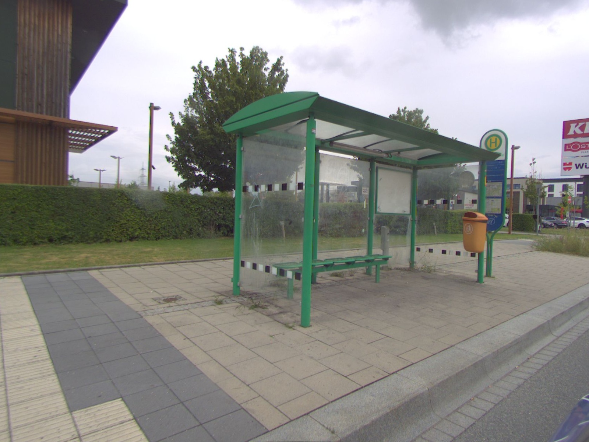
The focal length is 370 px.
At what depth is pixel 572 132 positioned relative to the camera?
69761 millimetres

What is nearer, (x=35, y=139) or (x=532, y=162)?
(x=35, y=139)

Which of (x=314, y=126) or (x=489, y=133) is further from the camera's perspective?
(x=489, y=133)

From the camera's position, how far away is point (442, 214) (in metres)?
20.9

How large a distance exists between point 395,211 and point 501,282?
2325mm

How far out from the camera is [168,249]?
877cm

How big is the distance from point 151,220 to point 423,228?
13757 millimetres

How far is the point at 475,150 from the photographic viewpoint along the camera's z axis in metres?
6.31

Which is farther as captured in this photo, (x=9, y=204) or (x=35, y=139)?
(x=35, y=139)

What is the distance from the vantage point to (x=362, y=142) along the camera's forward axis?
6.72 meters

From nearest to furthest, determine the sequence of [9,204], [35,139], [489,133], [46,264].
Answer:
[46,264]
[489,133]
[9,204]
[35,139]

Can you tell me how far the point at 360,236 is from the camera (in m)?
15.0

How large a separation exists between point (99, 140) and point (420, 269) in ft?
50.9

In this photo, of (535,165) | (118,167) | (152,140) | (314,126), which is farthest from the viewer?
(118,167)

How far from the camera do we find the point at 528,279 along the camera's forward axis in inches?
285

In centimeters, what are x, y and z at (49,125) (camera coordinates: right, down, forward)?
(-934, -351, 1404)

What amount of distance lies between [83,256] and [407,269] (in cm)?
666

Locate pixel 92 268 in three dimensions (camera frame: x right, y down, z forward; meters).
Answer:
(-3.54, 0.80, 6.46)

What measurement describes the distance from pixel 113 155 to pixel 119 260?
33.4m

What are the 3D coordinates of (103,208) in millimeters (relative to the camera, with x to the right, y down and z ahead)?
(-5099, -320, 9816)

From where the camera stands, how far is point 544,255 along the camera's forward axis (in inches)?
440

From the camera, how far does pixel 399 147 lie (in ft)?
24.4

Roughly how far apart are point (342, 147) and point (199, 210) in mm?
6603
